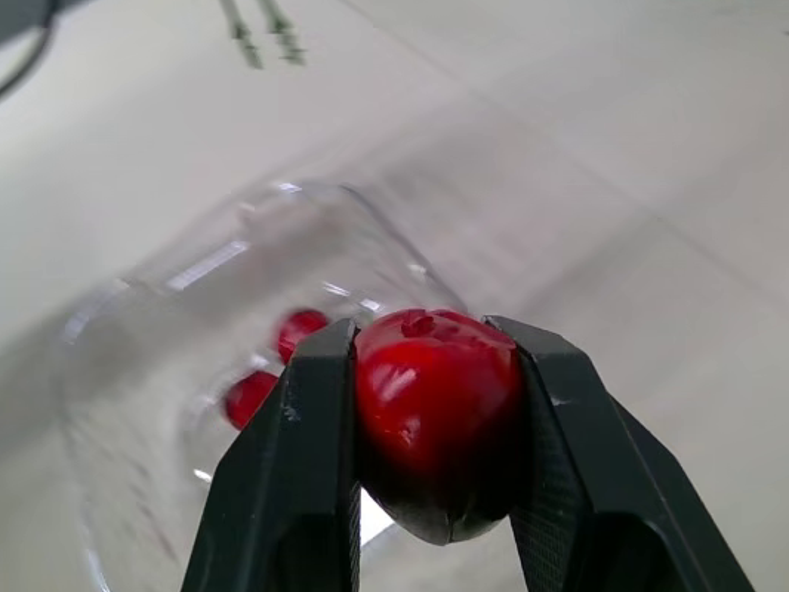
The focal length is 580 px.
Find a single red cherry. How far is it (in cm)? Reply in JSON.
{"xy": [432, 413], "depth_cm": 7.0}
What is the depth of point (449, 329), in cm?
8.1
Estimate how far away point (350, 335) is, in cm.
8.6
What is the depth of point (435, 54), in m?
0.412
